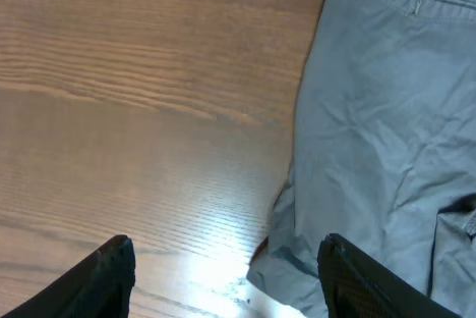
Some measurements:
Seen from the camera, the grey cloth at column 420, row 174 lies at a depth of 392 mm.
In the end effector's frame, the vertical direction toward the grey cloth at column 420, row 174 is down.
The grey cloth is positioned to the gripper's right.
